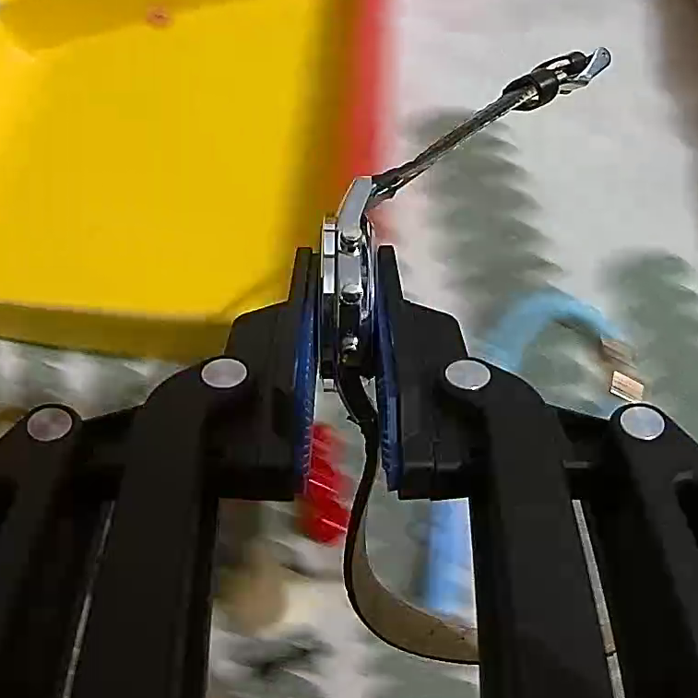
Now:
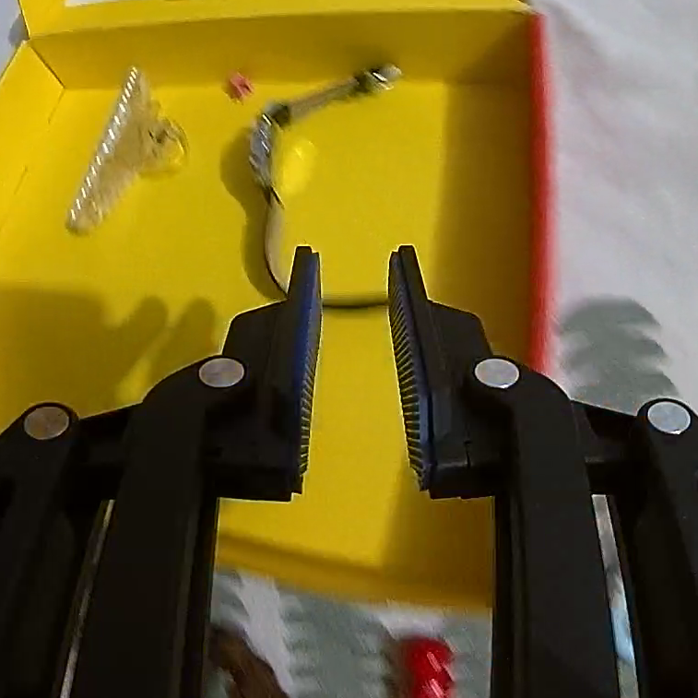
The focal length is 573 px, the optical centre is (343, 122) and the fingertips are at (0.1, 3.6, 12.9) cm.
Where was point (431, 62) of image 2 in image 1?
out of view
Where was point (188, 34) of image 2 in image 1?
out of view
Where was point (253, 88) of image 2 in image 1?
[167, 18]
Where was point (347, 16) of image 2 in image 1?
out of view
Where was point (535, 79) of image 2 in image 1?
out of view
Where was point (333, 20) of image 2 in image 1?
out of view
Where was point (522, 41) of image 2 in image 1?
out of view
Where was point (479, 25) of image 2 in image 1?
out of view
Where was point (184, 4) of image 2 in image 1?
out of view
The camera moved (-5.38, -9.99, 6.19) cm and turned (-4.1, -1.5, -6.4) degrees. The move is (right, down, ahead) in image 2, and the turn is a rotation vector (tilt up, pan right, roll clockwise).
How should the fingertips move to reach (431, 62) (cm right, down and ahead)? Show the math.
Match in image 1: out of view, so can't triangulate
Depth ≈ 30.6 cm
Right of the camera = (x - centre x) · depth / focal length = (431 - 343) · 30.6 / 573 = 4.7 cm
Down from the camera = (y - centre y) · depth / focal length = (62 - 122) · 30.6 / 573 = -3.2 cm
Offset = (right, down, depth) - fingertips = (4.7, -3.2, 30.6) - (0.1, 3.6, 12.9) = (4.6, -6.8, 17.7) cm
Would closing now pinch that exact spot? no
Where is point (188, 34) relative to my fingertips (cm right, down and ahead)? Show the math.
Match in image 1: out of view, so can't triangulate
Depth ≈ 32.5 cm
Right of the camera ≈ -9.1 cm
Down from the camera ≈ -5.2 cm
Offset = (right, down, depth) - fingertips = (-9.1, -5.2, 32.5) - (0.1, 3.6, 12.9) = (-9.2, -8.8, 19.6) cm
Would closing now pinch that exact spot? no
